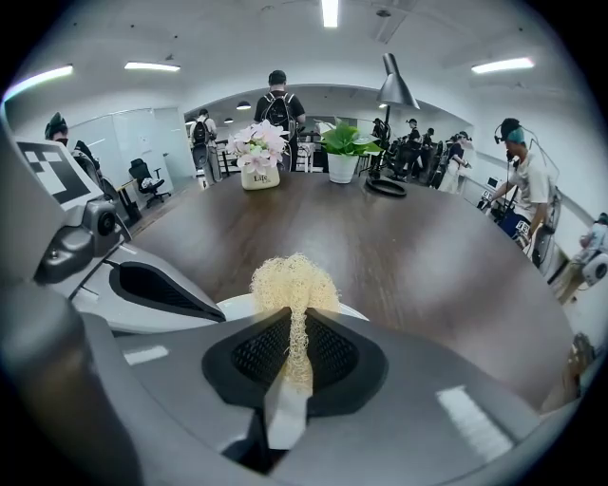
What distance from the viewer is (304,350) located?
0.10 m

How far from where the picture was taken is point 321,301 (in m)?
0.11

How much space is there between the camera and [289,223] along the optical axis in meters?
0.26

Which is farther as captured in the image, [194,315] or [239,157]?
[239,157]

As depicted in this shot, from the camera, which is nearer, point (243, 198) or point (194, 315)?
point (194, 315)

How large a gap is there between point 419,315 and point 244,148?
1.494ft

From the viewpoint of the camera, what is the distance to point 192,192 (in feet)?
9.69

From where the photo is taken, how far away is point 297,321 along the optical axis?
0.10 meters

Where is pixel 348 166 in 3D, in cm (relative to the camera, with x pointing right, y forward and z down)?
(14.3, 41.9, -23.5)

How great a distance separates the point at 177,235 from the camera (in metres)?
0.23

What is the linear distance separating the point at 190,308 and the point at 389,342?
12.8cm

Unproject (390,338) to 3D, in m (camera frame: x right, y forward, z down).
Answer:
(0.045, 0.059, 0.051)

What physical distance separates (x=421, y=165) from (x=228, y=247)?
175.37 inches

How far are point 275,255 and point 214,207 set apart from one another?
245 mm

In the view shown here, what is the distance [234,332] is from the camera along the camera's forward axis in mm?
63

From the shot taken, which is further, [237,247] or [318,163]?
[318,163]

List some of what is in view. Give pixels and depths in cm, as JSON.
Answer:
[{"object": "plate", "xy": [237, 306], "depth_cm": 12.1}]

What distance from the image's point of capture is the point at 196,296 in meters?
0.09
